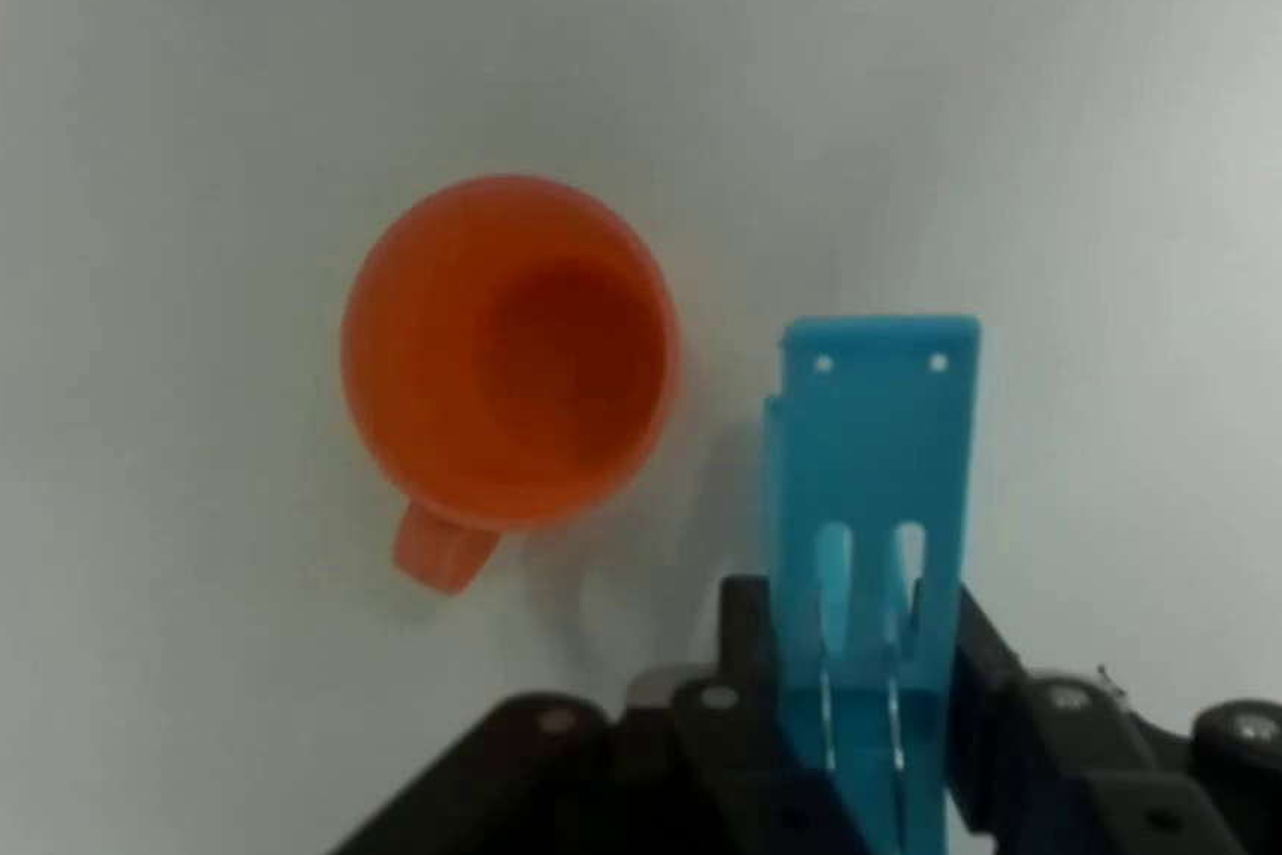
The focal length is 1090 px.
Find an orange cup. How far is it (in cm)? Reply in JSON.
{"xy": [551, 387], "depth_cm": 21.7}
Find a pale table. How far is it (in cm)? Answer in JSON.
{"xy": [1252, 343], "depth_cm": 19.2}
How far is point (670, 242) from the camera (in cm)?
21.3
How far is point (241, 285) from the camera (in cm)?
23.6
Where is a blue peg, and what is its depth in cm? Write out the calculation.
Pixel: (879, 445)
Endpoints: (773, 596), (957, 607)
Size in the image = sqrt((957 - 773)^2 + (607 - 596)^2) = 184 px
Physical size: about 2.3 cm
Distance from the camera = focal length * physical size / size in the image = 1090 * 2.3 / 184 = 13.6 cm
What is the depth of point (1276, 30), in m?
0.186
